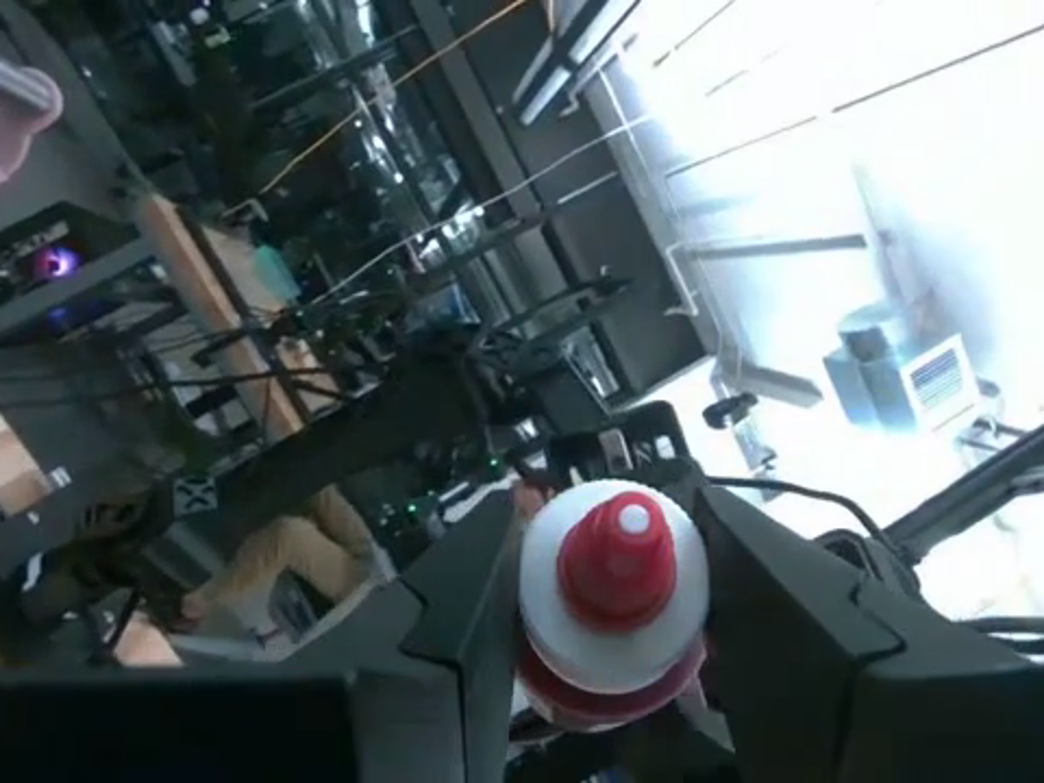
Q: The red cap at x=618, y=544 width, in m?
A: 0.015
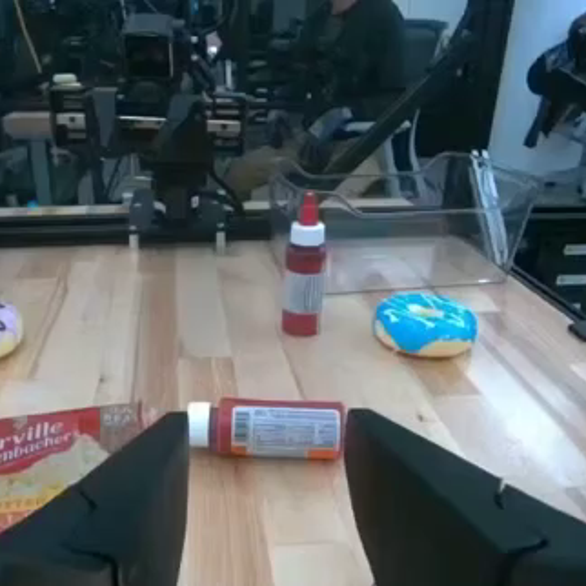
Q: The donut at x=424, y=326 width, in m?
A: 0.081
